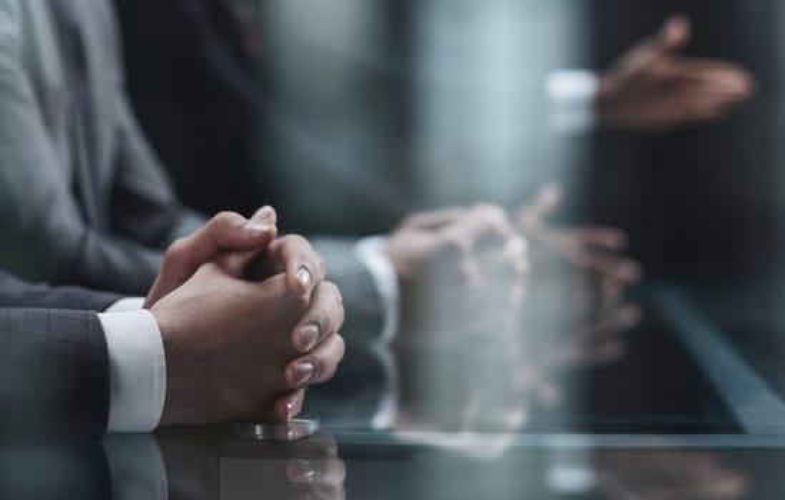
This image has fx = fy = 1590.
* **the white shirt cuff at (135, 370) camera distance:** 97.6 cm.
